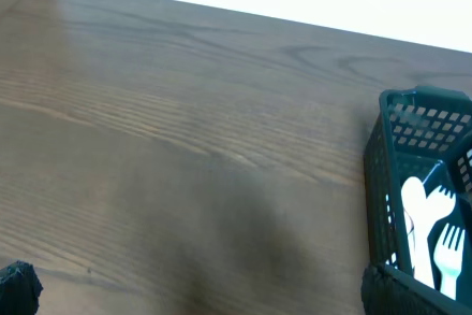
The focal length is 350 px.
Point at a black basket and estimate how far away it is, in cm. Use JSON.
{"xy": [443, 141], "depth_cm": 41.2}
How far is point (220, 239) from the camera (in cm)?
36.5
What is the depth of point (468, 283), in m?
0.338
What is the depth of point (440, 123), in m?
0.396
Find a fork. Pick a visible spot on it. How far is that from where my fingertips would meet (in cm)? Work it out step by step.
Where the fingertips would meet: at (193, 282), depth: about 9.5 cm
Fork: at (447, 256), depth: about 34.7 cm
Ahead = object depth - fingertip depth = 34.7 - 9.5 = 25.2 cm
Right of the fingertips: about 25.4 cm
Down from the fingertips: about 6.4 cm
Straight-line distance = sqrt(ahead^2 + right^2 + down^2) = sqrt(25.2^2 + 25.4^2 + 6.4^2) = 36.3 cm
